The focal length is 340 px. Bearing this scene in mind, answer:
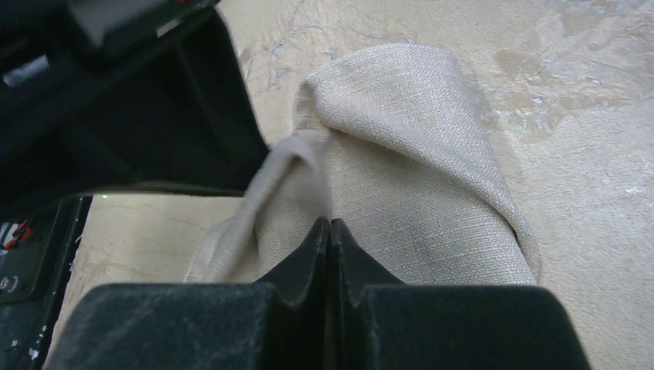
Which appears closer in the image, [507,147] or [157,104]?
[157,104]

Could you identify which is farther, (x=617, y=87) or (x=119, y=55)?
(x=617, y=87)

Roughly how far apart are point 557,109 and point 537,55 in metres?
0.029

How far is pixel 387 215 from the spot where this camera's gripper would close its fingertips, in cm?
2.6

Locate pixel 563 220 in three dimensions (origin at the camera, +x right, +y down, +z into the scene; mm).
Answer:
(81, 11, 117)

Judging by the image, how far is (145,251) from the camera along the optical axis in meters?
0.226

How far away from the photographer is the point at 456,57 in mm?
161

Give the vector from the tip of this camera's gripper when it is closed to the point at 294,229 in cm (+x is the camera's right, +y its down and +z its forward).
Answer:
(-1.7, 0.3, 0.7)

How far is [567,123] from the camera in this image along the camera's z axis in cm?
12.7

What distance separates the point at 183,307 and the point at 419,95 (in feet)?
0.402

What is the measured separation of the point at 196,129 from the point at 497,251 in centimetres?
11.1

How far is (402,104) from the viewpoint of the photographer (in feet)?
0.446

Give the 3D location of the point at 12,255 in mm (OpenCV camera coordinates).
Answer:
(-284, 58, 294)

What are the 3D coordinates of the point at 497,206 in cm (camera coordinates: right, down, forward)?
(5.7, 0.6, 11.5)

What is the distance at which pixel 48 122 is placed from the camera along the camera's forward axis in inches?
2.73

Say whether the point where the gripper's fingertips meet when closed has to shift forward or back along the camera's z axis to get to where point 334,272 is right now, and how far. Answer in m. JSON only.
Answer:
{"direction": "back", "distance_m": 0.059}

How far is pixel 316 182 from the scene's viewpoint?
0.518ft

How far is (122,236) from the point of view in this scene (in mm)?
246

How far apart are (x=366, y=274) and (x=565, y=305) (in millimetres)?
73

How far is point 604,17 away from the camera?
13.4 centimetres

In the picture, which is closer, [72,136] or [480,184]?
[72,136]

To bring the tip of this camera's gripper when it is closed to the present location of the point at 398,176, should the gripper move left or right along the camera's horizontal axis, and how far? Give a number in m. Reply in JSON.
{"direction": "right", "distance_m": 0.029}

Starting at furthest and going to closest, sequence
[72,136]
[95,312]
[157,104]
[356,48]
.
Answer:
1. [356,48]
2. [157,104]
3. [72,136]
4. [95,312]

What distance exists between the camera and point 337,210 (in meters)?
0.155

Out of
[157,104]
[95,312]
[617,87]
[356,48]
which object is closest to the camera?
[95,312]

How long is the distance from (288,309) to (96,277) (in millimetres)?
267

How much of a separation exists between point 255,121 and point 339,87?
1.57 inches
